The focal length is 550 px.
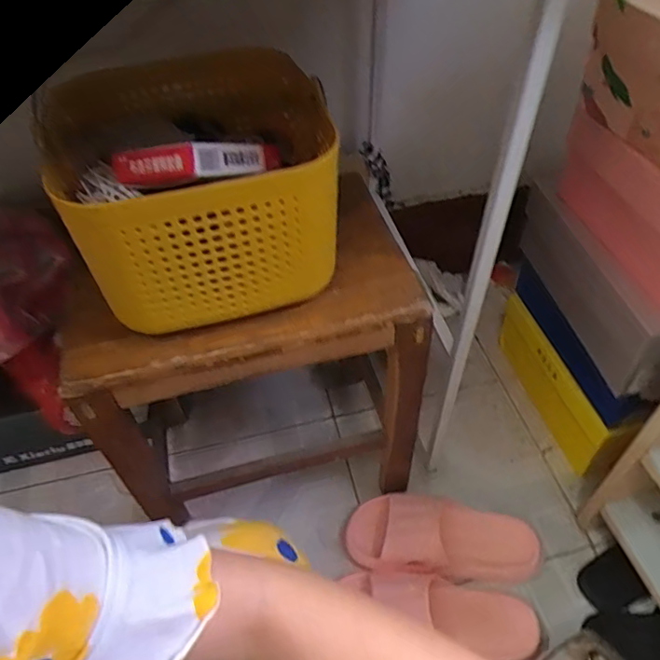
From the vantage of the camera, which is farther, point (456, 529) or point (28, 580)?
point (456, 529)

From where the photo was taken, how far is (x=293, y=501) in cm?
86.2

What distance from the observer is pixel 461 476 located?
886 millimetres

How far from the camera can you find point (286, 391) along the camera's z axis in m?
1.005

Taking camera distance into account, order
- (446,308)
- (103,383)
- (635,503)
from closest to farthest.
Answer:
(103,383) < (635,503) < (446,308)

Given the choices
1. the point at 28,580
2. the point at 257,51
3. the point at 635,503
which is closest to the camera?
the point at 28,580

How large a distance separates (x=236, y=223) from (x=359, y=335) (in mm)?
170

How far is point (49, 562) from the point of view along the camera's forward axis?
25.5 cm

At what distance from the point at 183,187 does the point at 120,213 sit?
48 mm

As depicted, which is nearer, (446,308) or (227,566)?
(227,566)

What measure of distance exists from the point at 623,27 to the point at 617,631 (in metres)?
0.707

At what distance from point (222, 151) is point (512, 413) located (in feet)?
2.320

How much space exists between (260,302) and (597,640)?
555mm

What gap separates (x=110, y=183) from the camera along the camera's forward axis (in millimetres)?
432

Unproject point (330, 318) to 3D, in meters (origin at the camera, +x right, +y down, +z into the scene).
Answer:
(0.000, -0.011, 0.528)

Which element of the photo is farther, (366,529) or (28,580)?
(366,529)

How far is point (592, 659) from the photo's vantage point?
24.34 inches

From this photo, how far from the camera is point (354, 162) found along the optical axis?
87.9cm

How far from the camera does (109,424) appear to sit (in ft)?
1.779

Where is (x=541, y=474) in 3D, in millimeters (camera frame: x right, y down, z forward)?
(333, 227, 867)

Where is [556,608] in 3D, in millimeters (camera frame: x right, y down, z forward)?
(302, 370, 731)

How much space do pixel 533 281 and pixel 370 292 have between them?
50.8 cm

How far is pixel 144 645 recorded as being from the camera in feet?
0.908
